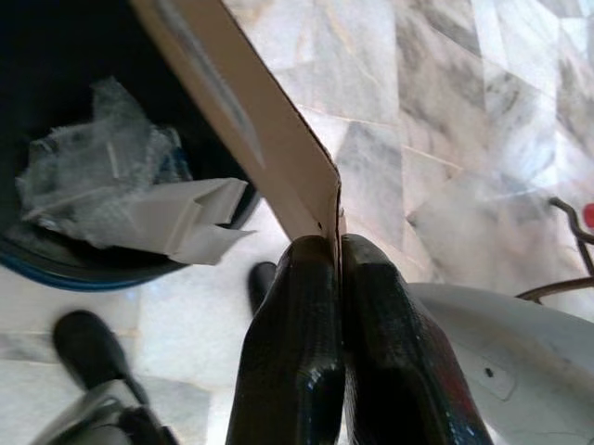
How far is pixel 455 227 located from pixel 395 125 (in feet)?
0.97

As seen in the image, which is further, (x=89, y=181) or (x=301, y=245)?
(x=89, y=181)

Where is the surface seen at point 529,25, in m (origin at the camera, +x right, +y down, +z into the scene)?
(0.743, -0.626, 1.193)

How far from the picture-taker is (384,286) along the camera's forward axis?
0.224ft

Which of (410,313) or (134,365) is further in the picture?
(134,365)

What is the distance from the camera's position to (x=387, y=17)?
3.022 feet

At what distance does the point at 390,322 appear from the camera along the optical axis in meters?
0.06

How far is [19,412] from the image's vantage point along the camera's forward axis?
0.51 m

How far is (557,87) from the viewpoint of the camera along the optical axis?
1.23m

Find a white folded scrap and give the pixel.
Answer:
(190,222)

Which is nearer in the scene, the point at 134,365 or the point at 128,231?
the point at 128,231

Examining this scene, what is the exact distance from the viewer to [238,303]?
0.66m

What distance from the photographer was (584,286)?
79.1 cm

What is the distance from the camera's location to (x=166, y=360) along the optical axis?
59.5cm

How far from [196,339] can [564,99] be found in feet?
4.49

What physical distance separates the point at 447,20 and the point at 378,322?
1.18 meters

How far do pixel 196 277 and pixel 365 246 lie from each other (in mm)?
587

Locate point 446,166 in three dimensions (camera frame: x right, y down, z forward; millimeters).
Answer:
(379, -138, 951)
